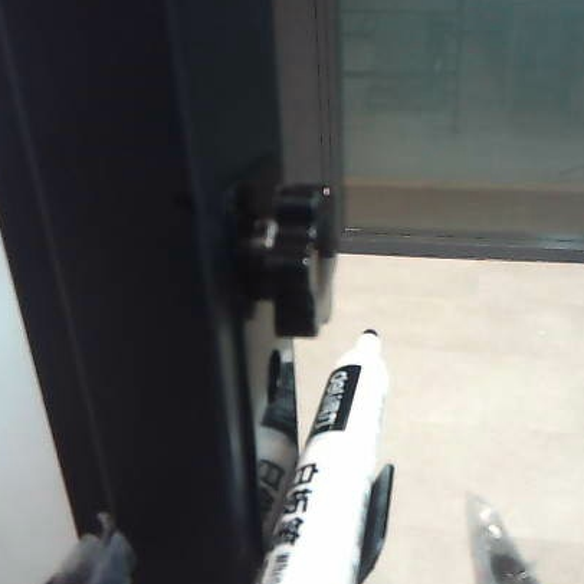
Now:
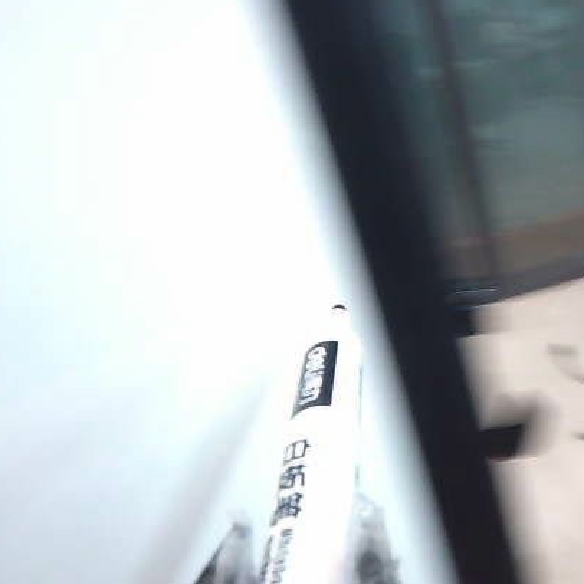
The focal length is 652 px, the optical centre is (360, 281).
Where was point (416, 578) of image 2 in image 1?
out of view
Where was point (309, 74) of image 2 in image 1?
out of view
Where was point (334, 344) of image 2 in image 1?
moved
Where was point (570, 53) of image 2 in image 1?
out of view
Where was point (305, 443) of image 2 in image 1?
moved
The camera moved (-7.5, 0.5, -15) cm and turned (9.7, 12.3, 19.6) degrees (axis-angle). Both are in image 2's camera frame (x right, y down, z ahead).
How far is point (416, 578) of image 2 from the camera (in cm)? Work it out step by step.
Same point in image 1: out of view, so can't triangulate
Depth ≈ 27.5 cm
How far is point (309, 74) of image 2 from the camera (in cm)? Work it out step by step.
Same point in image 1: out of view, so can't triangulate
Depth ≈ 20.3 cm
